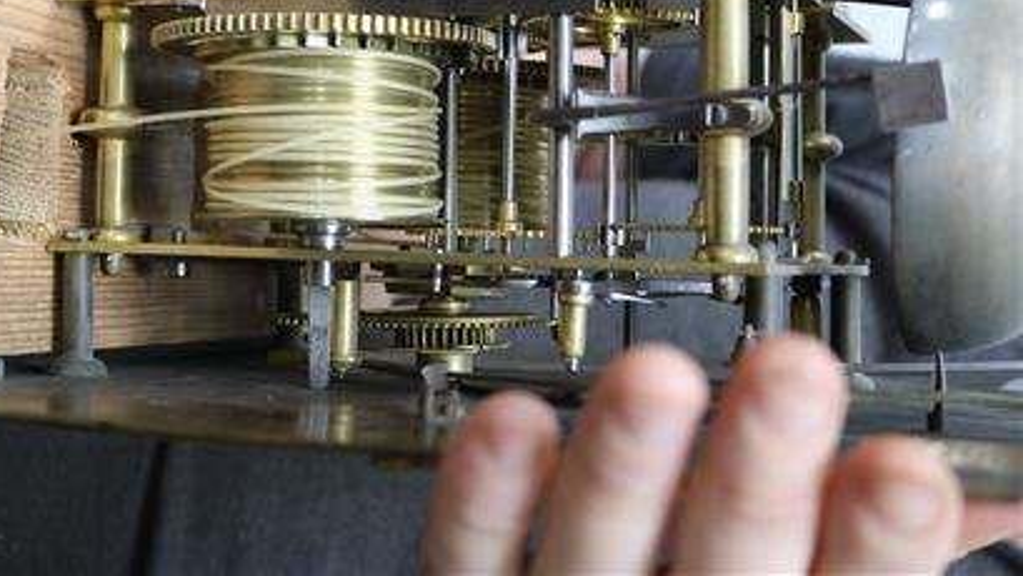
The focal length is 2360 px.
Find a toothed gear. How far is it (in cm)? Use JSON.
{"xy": [318, 28], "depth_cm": 51.8}
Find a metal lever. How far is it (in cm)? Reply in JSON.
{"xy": [886, 81], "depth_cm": 47.2}
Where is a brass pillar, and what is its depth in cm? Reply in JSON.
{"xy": [726, 144], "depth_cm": 49.9}
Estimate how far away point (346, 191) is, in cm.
52.4
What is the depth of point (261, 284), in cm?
63.4
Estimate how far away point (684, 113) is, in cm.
49.9
